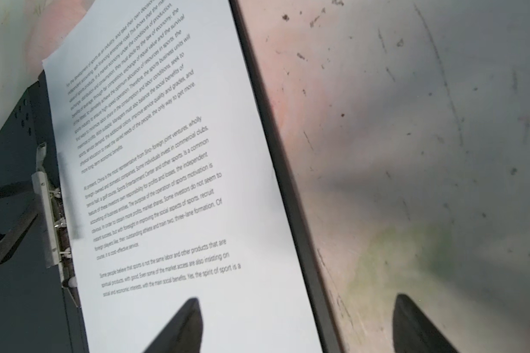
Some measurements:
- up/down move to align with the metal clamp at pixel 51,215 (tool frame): down 3.0 inches
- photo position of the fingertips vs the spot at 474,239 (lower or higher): lower
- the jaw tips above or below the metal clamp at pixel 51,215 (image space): below
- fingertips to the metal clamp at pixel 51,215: 10.1 inches
